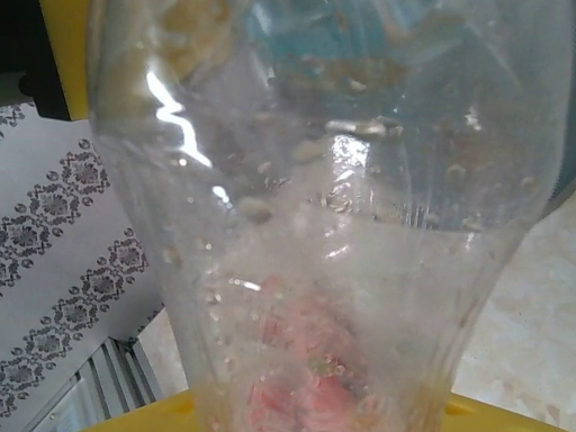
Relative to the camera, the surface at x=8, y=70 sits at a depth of one hundred forty millimetres.
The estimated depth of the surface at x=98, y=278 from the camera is six hundred ninety millimetres.
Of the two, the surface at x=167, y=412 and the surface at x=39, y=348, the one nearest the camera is the surface at x=167, y=412.
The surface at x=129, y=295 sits seven hundred twenty-seven millimetres from the camera.
